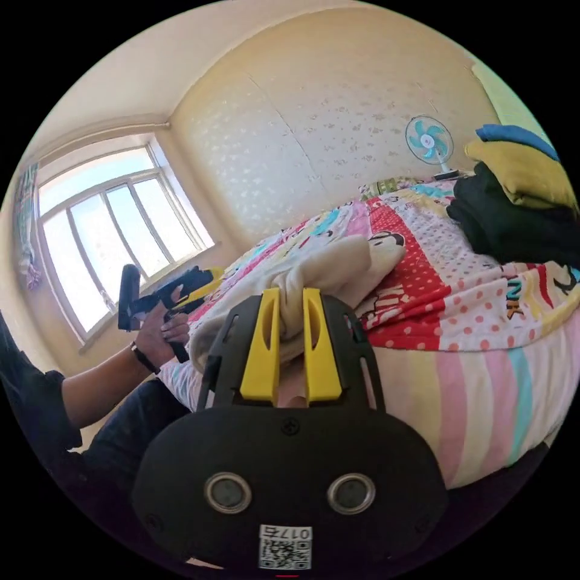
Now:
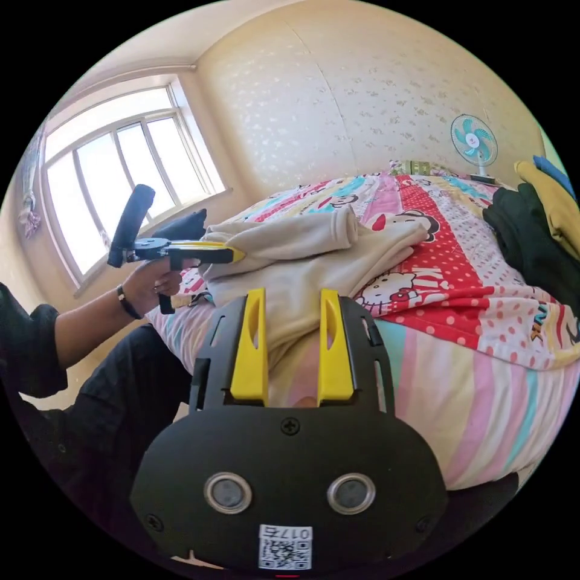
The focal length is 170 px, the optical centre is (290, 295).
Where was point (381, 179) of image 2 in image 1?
[354, 207]
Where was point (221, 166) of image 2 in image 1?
[207, 222]
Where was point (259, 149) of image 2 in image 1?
[240, 201]
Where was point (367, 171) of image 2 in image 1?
[340, 203]
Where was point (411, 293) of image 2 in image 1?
[369, 315]
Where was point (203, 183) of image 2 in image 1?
[193, 239]
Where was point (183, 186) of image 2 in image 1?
[175, 244]
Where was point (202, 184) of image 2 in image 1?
[192, 241]
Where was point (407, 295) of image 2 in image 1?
[366, 318]
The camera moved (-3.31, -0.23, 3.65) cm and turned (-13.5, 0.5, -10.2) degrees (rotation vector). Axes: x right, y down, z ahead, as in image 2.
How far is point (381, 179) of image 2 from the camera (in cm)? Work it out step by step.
In image 1: (354, 207)
Lens distortion: too large to triangulate
Depth by eye: about 91.9 cm
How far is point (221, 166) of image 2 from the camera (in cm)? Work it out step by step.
In image 1: (207, 222)
Lens distortion: too large to triangulate
Depth by eye: about 154.4 cm
